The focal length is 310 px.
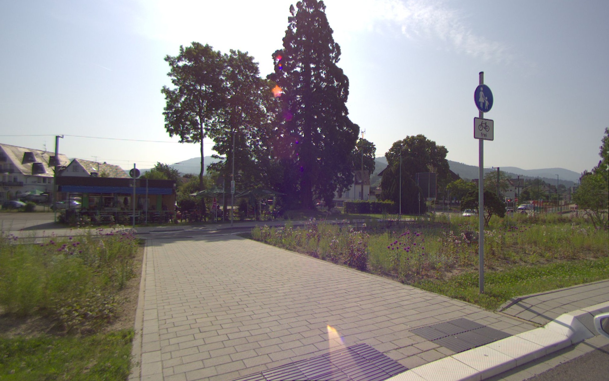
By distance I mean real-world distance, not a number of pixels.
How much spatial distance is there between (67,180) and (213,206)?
11.1 m

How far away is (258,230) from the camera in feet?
44.4

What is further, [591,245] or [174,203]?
[174,203]

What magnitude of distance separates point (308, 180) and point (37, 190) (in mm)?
72342

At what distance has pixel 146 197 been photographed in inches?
1132

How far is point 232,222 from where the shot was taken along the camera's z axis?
21.7 metres

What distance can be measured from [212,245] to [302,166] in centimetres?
3169

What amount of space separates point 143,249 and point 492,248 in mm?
10174

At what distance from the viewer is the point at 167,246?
10.4m

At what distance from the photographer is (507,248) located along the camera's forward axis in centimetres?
889

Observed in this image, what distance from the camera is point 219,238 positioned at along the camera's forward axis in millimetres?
13024

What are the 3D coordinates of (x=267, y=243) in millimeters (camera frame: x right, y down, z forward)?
(-1332, 1680, 10685)

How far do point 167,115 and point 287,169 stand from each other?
19.2 m

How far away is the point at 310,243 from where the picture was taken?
9.19 meters

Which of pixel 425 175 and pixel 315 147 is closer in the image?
pixel 315 147

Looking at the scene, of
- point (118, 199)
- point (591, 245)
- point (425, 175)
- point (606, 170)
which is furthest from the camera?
point (425, 175)

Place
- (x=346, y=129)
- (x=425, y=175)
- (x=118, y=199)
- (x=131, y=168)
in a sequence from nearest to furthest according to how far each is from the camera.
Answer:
(x=131, y=168), (x=118, y=199), (x=346, y=129), (x=425, y=175)

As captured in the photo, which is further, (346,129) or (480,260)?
(346,129)

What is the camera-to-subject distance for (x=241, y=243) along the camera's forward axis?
1104 cm

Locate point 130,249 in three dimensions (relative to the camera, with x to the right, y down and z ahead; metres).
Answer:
(-4.95, 1.53, 8.79)

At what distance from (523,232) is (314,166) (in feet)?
93.1

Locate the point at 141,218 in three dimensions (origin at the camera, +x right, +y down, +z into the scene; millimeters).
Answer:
(-13889, 2053, 26200)

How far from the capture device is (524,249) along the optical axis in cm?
956
